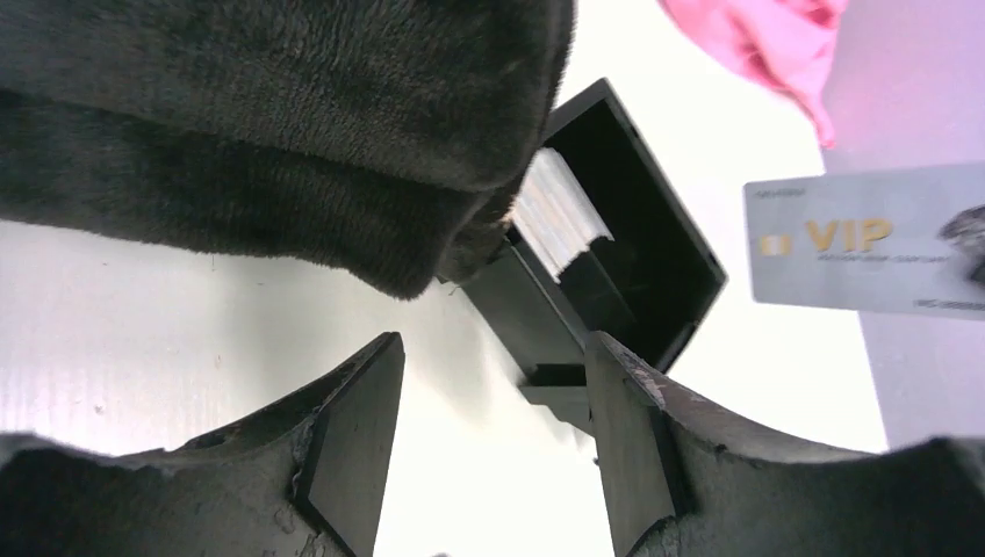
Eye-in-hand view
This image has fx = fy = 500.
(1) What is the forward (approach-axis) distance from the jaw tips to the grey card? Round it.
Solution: 4cm
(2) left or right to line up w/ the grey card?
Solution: right
